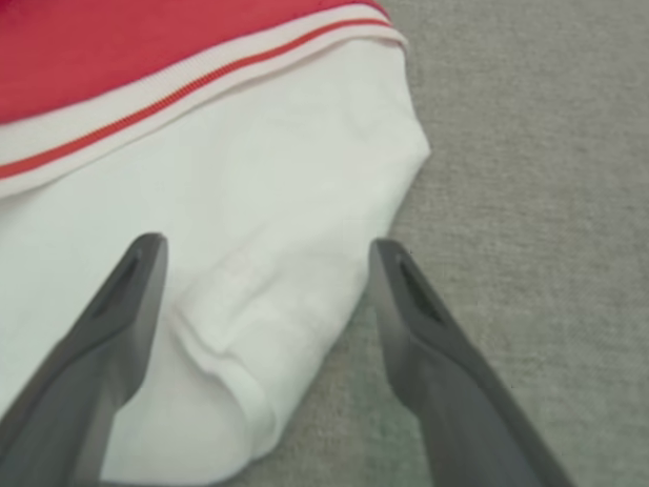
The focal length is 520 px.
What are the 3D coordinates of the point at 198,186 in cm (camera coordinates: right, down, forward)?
(-3.1, -1.4, 12.5)

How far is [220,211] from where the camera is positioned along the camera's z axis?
120 millimetres

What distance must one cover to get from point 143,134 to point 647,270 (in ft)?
0.422

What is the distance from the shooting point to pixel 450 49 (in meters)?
0.171

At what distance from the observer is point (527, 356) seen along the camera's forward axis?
0.376ft

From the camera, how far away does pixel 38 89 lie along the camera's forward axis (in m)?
0.124

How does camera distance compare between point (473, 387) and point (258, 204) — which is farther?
point (258, 204)

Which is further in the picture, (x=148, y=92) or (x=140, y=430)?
(x=148, y=92)

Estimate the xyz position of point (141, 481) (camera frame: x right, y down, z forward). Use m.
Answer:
(-0.033, 0.043, 0.092)

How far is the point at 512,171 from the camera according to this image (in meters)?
0.143

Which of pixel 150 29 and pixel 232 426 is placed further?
pixel 150 29

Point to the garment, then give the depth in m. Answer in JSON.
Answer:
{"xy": [128, 196], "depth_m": 0.122}

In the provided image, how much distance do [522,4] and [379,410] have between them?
0.164 m

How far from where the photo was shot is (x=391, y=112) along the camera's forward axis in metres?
0.137

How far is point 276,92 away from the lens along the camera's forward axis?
13.8 centimetres

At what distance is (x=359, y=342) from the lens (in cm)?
11.1

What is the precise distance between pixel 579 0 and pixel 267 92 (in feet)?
0.461

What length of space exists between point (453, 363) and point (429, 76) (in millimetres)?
109
